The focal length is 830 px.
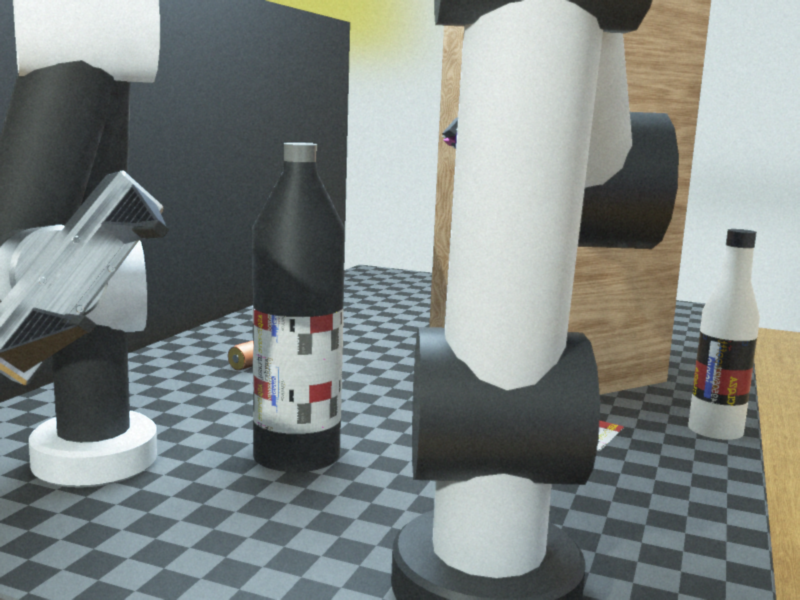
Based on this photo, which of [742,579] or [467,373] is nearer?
[467,373]

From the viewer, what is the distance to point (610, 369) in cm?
105.9

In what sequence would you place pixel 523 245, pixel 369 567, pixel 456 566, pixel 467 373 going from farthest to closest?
pixel 369 567 → pixel 456 566 → pixel 467 373 → pixel 523 245

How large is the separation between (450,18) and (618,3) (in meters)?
0.094

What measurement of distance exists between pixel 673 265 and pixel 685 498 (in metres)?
0.389

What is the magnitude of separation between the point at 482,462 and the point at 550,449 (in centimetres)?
4.5

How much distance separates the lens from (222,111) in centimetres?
136.6

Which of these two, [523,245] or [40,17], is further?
[40,17]

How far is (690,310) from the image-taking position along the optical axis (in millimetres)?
1542

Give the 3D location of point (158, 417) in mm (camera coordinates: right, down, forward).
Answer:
(-270, 131, 926)

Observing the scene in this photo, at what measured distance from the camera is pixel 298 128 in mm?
1613

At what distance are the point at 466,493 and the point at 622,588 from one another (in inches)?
6.41

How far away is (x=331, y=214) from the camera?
0.772 m

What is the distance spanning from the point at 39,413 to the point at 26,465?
0.141 metres

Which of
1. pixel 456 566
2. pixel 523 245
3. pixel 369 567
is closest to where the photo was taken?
pixel 523 245

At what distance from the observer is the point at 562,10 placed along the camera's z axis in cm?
45.8

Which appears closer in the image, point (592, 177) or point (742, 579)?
point (592, 177)

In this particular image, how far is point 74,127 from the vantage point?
610 millimetres

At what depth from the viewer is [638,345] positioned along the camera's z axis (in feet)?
3.533

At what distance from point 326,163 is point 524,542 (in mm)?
1282

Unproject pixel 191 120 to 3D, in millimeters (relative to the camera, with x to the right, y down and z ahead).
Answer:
(-325, -280, 1291)

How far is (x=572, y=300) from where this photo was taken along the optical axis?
0.999m

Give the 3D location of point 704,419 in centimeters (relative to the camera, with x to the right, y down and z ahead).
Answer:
(34.3, 13.4, 93.2)
